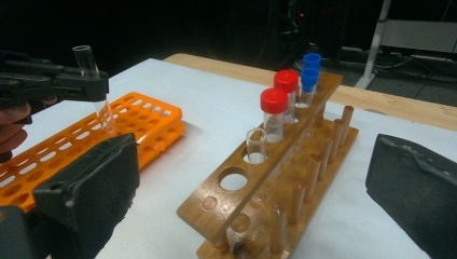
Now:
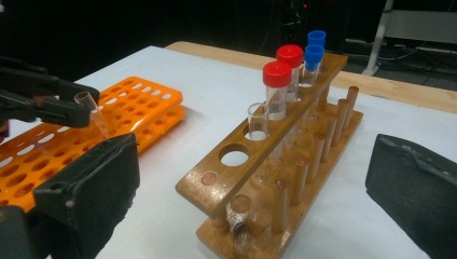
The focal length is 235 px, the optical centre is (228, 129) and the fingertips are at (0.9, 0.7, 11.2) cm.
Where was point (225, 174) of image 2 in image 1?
[225, 198]
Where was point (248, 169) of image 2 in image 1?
[247, 194]
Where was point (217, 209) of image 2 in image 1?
[217, 234]
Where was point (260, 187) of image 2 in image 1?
[259, 205]
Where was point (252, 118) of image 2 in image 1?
[249, 142]
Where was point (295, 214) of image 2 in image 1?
[293, 233]
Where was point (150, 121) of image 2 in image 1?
[150, 138]
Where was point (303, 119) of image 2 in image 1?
[300, 137]
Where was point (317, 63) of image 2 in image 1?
[312, 85]
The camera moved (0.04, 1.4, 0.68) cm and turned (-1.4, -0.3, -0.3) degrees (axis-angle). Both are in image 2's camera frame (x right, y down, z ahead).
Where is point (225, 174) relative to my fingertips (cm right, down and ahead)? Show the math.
Same point in image 1: (225, 198)
Lens distortion: small
Corrected for the turn = (225, 198) rotated by (1.4, 0.3, 0.3) degrees = (226, 192)
Parallax in y = 192 - 174 = 18 px
Pixels from centre = 192 - 129 = 63 px
Depth = (focal length * move down - pixels from centre * move ahead) / parallax = (235 * 1.4 - 63 * 0.68) / 18 = (329 - 42.84) / 18 = 286.16 / 18 = 15.9 cm
Right of the camera = (x - centre x) * depth / focal length = (225 - 228) * 15.9 / 235 = -0.2 cm
Down from the camera = (y - centre y) * depth / focal length = (174 - 129) * 15.9 / 235 = 3.0 cm
From the fingertips = (right, down, depth) - fingertips = (-0.2, 3.0, 15.9) - (0.9, 0.7, 11.2) = (-1.1, 2.3, 4.7) cm
Between the fingers? no
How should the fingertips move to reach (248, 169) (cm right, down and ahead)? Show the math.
Same point in image 1: (247, 194)
Lens distortion: small
Corrected for the turn = (247, 194) rotated by (1.4, 0.3, 0.3) degrees = (248, 188)
Parallax in y = 188 - 169 = 19 px
Pixels from centre = 188 - 129 = 59 px
Depth = (focal length * move down - pixels from centre * move ahead) / parallax = (235 * 1.4 - 59 * 0.68) / 19 = (329 - 40.12) / 19 = 288.88 / 19 = 15.2 cm
Right of the camera = (x - centre x) * depth / focal length = (248 - 228) * 15.2 / 235 = 1.3 cm
Down from the camera = (y - centre y) * depth / focal length = (169 - 129) * 15.2 / 235 = 2.6 cm
From the fingertips = (right, down, depth) - fingertips = (1.3, 2.6, 15.2) - (0.9, 0.7, 11.2) = (0.4, 1.9, 4.0) cm
Between the fingers? no
